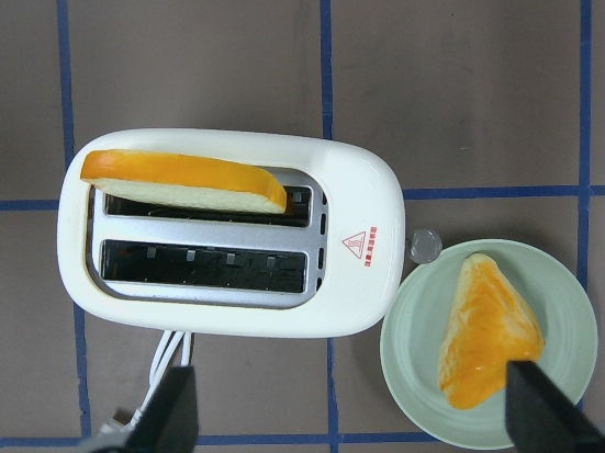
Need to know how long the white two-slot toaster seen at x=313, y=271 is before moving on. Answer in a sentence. Along its longest axis, the white two-slot toaster seen at x=313, y=271 measures 0.22 m.
